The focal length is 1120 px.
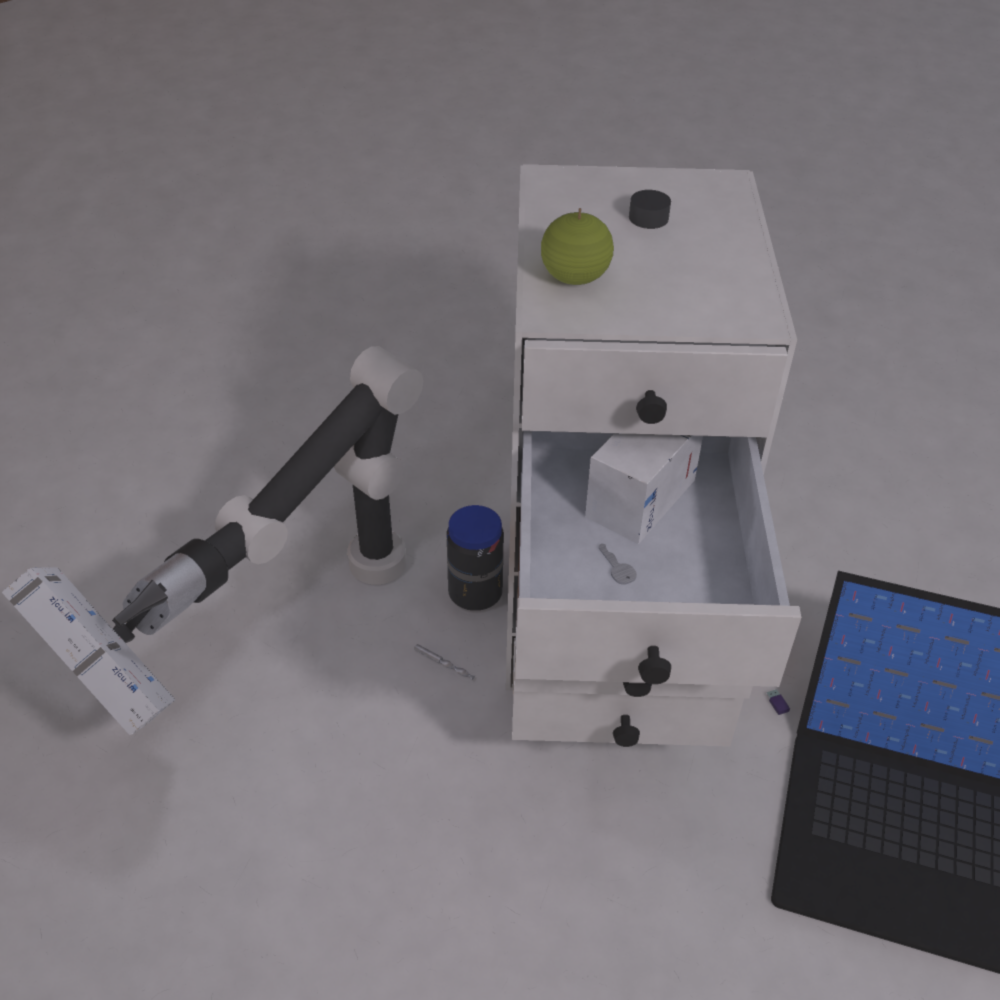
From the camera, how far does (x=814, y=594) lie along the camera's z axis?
4.851 ft

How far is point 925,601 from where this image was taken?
125.3 centimetres

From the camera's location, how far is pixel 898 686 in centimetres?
127.5

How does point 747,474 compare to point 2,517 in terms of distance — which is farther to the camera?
point 2,517

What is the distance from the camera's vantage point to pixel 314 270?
6.565ft

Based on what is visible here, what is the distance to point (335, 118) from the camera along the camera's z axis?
241.3 centimetres

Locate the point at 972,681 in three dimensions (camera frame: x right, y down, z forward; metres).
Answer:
(0.531, 0.204, 1.254)

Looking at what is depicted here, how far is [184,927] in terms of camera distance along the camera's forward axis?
1150 mm

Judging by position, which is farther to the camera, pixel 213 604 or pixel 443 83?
pixel 443 83

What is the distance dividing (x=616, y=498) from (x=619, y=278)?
20.7 centimetres

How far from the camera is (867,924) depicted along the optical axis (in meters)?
1.149

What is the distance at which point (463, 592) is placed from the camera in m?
1.423

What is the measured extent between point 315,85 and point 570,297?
1748mm

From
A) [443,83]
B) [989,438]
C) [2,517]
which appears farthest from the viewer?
[443,83]

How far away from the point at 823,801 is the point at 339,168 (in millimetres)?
1585

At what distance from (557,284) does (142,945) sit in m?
0.781

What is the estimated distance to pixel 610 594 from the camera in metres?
1.046

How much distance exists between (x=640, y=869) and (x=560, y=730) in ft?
0.600

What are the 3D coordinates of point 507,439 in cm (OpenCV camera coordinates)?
(1.1, -9.1, 168.8)

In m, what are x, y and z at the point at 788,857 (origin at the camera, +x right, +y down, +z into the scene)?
(0.310, 0.384, 1.201)

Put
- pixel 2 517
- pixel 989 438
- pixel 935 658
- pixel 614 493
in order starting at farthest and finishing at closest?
pixel 989 438 > pixel 2 517 > pixel 935 658 > pixel 614 493

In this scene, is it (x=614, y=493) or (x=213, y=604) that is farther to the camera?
(x=213, y=604)

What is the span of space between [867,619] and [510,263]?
102.3cm
